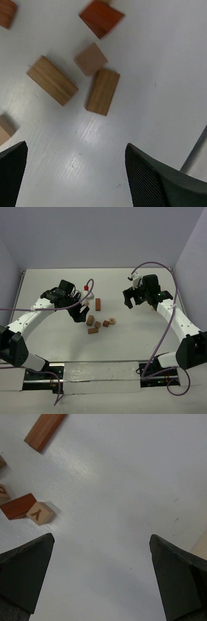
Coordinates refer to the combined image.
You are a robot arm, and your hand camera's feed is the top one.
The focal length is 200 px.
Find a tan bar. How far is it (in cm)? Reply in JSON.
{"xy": [52, 80], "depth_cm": 24.0}
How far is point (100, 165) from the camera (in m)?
0.30
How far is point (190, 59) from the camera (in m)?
0.28
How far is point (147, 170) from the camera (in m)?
0.10
